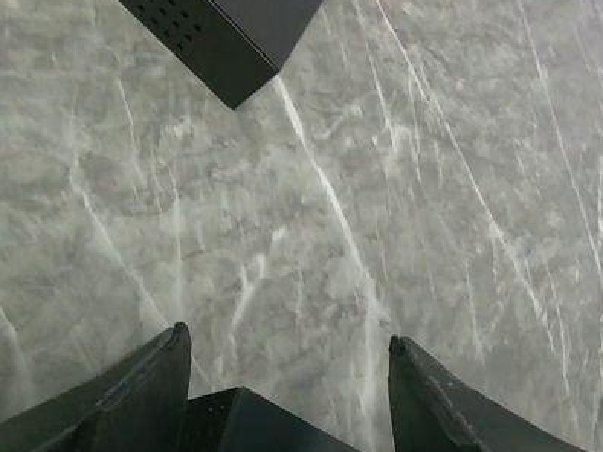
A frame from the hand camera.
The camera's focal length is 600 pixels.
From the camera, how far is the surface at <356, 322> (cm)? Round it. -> 20 cm.
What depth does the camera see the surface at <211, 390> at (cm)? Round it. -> 16 cm.
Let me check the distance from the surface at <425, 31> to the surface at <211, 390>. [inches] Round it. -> 9 in.
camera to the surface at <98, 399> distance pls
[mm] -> 97 mm.
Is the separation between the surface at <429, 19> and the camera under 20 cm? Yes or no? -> No.
